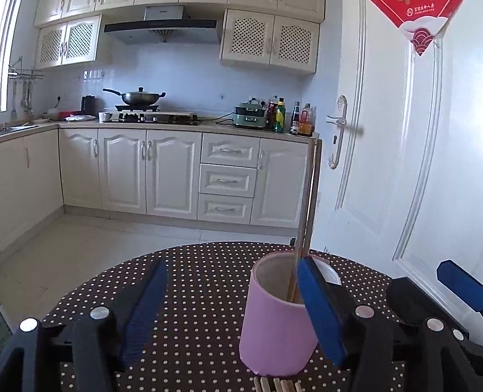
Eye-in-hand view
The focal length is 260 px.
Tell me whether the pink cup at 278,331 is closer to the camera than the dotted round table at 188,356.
yes
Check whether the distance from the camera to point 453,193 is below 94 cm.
yes
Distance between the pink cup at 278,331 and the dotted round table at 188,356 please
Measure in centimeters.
10.8 cm
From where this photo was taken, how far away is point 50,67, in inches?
66.2 in
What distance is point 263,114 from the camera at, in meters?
1.829 m
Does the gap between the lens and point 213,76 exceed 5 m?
no
